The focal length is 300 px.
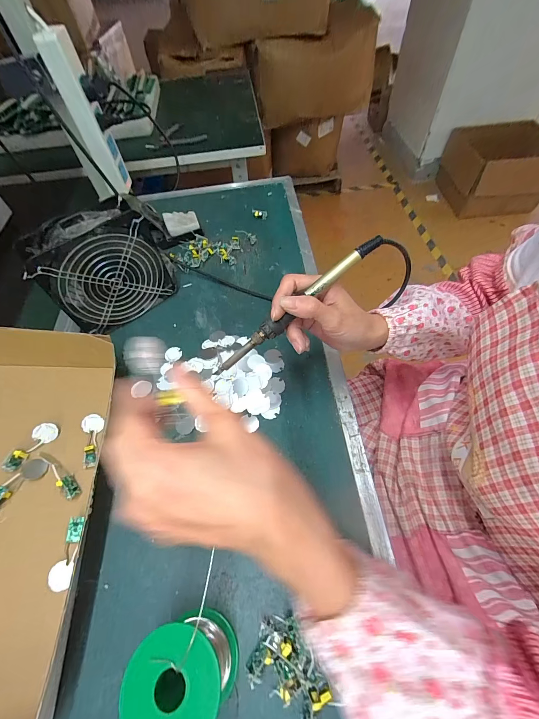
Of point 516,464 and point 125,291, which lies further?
point 125,291

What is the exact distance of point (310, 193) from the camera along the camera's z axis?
6.152ft

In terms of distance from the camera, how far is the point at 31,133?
2.550 ft

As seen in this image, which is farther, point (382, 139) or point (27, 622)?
point (382, 139)

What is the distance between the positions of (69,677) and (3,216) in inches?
30.26

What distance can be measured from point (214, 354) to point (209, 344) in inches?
0.85

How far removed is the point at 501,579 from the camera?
325 millimetres

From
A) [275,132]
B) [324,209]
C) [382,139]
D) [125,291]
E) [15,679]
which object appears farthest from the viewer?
[382,139]

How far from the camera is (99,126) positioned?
0.510 metres

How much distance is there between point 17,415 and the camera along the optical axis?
0.368 metres

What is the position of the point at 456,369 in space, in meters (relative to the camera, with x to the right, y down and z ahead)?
(0.261, 0.015, 0.419)

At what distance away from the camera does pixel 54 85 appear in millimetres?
454

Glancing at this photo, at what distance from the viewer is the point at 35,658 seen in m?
0.263

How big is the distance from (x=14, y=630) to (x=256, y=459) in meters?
0.311

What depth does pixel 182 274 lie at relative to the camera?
51.3 cm

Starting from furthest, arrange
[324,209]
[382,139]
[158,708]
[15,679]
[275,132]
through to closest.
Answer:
[382,139]
[324,209]
[275,132]
[15,679]
[158,708]

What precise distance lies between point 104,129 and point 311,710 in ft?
2.633

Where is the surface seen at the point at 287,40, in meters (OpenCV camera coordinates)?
(0.073, -1.293, 1.222)

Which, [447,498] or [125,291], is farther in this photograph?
[125,291]

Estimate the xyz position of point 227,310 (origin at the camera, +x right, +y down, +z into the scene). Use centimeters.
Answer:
(-6.6, -7.7, 47.4)

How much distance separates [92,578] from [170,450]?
256 millimetres

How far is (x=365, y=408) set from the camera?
19.36 inches

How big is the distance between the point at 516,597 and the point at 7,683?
0.485 meters
